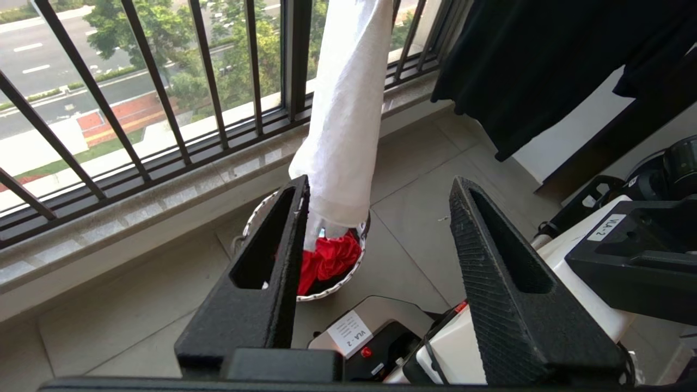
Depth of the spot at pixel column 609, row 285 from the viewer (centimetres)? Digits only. 23.6
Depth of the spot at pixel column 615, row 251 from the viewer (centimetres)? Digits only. 24.2
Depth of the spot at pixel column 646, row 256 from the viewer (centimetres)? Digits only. 21.7
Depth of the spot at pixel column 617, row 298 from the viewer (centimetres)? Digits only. 23.5
